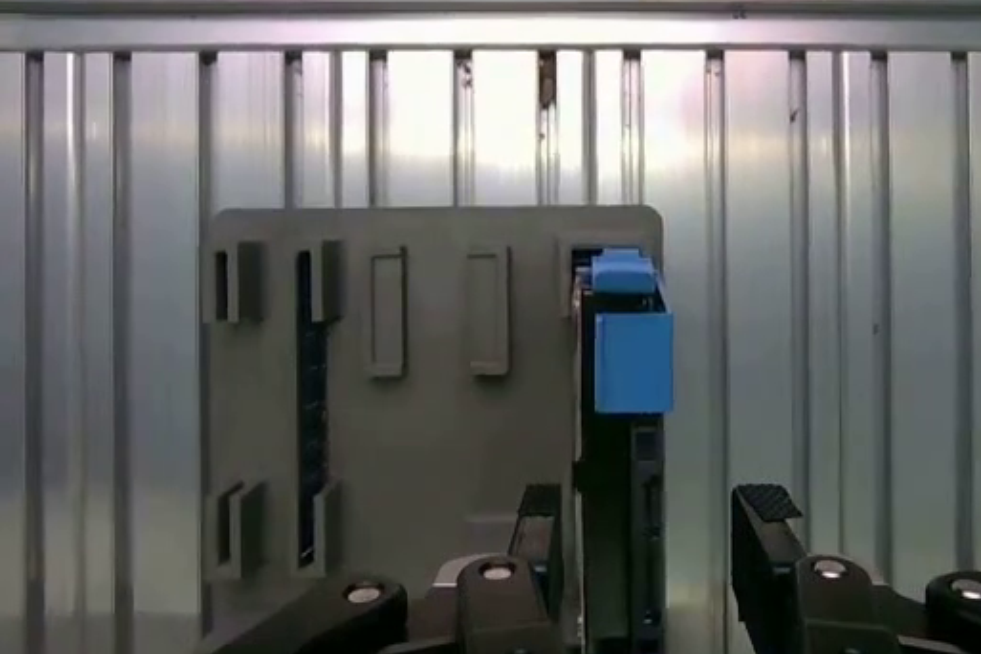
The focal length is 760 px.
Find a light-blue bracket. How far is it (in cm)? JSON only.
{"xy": [635, 341], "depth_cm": 20.0}
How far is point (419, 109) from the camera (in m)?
0.36
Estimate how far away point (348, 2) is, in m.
0.36
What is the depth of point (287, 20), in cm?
35.6
